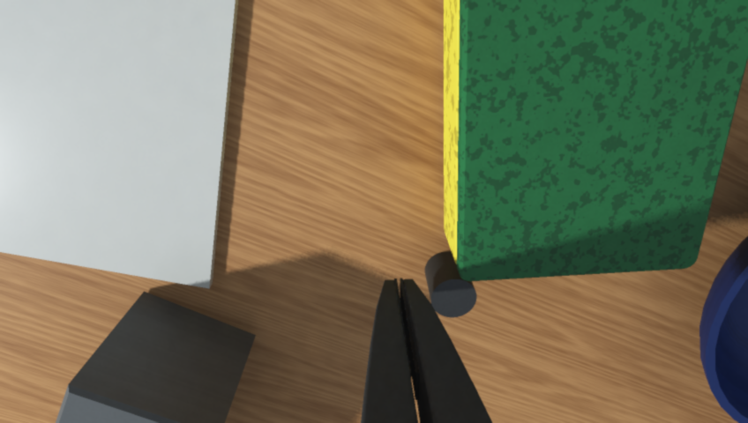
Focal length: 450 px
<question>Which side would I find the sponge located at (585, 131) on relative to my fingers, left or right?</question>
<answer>right</answer>
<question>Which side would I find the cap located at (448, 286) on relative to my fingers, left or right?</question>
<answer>right</answer>
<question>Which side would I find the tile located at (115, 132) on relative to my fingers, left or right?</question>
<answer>left</answer>
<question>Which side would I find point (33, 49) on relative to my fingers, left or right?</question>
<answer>left</answer>
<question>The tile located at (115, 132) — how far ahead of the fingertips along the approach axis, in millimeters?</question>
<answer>~21 millimeters</answer>
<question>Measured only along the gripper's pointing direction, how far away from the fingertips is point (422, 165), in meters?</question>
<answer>~0.021 meters</answer>
